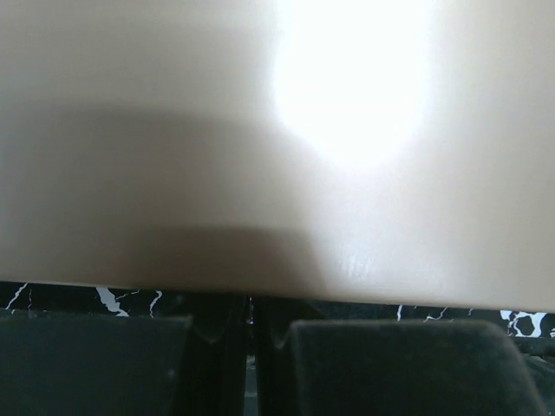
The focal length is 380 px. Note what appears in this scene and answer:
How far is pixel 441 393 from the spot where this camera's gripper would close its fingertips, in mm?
121

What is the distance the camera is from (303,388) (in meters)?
0.03

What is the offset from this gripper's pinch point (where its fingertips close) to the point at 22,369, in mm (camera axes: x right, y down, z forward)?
(-10, -6, -119)

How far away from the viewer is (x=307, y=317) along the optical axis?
8.1cm

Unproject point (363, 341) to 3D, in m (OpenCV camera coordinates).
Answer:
(0.008, 0.012, 0.033)

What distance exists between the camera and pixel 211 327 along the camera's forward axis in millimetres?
72

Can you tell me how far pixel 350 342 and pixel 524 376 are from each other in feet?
0.05

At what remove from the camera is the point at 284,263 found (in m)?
0.11

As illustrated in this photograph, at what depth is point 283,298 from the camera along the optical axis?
0.302 feet

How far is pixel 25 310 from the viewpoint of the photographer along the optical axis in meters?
0.14

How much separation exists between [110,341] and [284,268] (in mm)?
76

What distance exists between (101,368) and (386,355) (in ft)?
0.08

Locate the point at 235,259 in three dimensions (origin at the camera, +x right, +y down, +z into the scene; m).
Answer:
(-0.012, 0.014, 0.105)

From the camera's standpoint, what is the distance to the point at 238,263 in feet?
0.34

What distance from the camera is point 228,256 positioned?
4.11 inches

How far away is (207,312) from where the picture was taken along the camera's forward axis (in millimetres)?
82

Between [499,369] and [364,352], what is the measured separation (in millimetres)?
11

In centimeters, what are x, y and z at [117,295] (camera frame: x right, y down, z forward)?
(-6.5, 3.6, 14.9)

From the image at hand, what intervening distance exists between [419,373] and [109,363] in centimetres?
2.6
